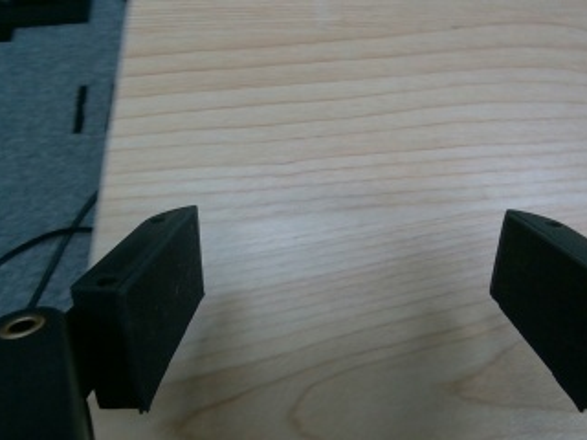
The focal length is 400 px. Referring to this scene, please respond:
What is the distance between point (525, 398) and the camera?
10.0cm

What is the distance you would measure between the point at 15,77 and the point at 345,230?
112.8 centimetres

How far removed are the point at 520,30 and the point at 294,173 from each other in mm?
115

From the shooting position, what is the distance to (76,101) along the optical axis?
0.92 metres

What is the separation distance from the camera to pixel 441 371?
0.10 m

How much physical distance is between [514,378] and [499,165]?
2.65 inches

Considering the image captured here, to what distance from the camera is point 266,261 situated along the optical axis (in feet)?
0.39

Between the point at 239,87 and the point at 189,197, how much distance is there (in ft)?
0.16

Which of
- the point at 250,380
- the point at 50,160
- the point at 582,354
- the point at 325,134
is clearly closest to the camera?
the point at 582,354

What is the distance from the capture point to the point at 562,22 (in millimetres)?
159

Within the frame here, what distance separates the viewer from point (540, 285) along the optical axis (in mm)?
78

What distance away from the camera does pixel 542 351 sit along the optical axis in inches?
3.07

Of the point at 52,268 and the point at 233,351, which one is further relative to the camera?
the point at 52,268

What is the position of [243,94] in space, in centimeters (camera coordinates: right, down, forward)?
(-1.8, -4.6, 14.6)

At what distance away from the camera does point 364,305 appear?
4.39 inches

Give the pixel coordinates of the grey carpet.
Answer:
(6,184)

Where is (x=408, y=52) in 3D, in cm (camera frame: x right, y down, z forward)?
(4.5, -6.6, 15.3)

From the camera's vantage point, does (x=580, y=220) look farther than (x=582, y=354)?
Yes
